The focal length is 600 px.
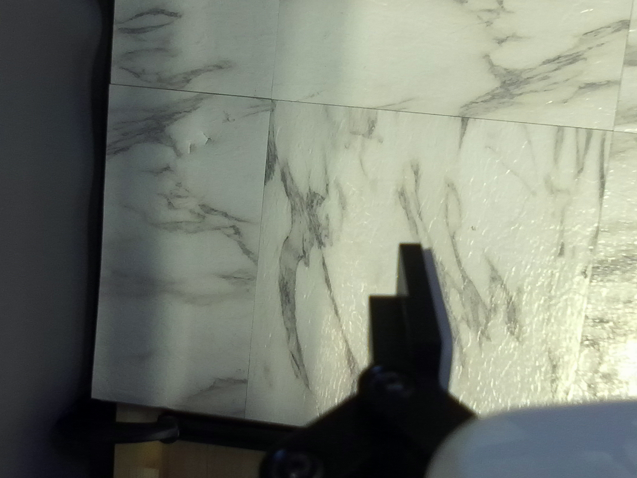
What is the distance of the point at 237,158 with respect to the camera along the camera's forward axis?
22.60 inches

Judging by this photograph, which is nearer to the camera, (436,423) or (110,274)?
(436,423)

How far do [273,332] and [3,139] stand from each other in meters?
0.278

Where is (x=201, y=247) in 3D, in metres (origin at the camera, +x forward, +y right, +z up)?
(0.584, -0.112, -0.008)

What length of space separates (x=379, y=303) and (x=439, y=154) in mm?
438

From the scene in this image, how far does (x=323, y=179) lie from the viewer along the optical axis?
22.19 inches

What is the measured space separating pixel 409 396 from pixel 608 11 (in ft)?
1.746

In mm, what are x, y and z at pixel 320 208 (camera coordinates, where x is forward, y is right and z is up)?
(566, 2, 28)

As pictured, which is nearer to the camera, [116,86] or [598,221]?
[598,221]

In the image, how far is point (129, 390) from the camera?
1.981 ft

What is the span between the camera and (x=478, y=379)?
1.817 feet

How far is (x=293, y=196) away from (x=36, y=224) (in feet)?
0.731

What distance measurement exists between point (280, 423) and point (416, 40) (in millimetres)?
382

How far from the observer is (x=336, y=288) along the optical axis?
22.37 inches

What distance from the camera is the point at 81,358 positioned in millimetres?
604

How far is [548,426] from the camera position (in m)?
0.071

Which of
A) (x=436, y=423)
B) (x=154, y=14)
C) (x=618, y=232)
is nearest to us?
(x=436, y=423)

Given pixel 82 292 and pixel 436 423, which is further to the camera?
pixel 82 292

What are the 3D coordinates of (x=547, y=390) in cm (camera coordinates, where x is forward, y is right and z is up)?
(54.6, 21.5, -14.2)

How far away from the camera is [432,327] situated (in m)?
0.109

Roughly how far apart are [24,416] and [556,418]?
562 mm

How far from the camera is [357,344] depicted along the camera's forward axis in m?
0.569

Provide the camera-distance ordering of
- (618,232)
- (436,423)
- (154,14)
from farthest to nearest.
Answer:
(154,14) → (618,232) → (436,423)
